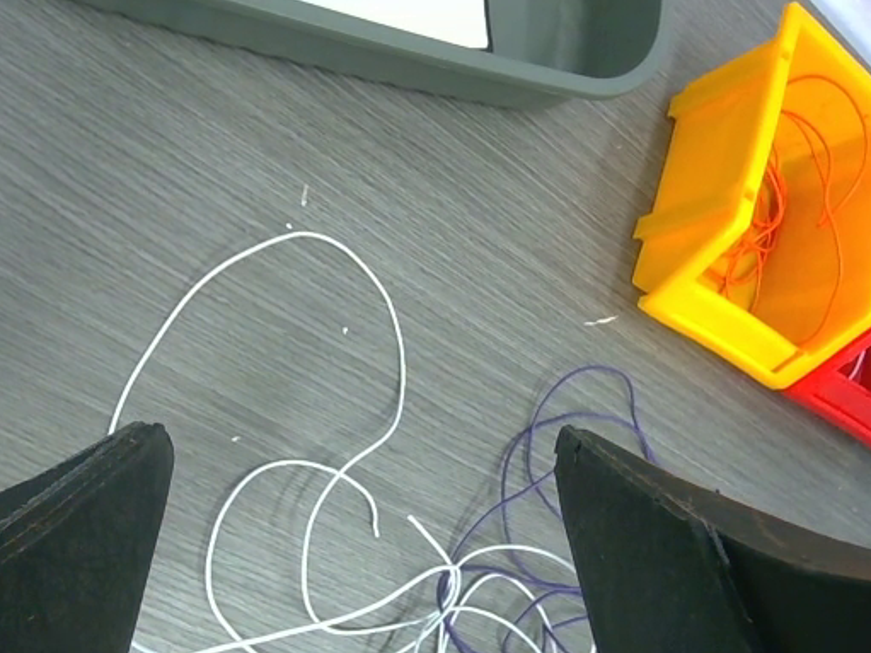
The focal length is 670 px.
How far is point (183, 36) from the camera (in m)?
0.301
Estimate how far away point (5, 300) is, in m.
0.263
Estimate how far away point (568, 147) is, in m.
0.388
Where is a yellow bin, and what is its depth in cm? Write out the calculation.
Position in the image: (820, 299)
Endpoints: (733, 362), (825, 30)
Size in pixels = √((825 − 733)² + (362 − 30)²) = 345 px
Actual size ≈ 18.9 cm
Distance = focal length × actual size / size in pixels = 670 × 18.9 / 345 = 36.7 cm
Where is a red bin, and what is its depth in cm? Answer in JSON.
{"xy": [865, 391], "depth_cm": 40.8}
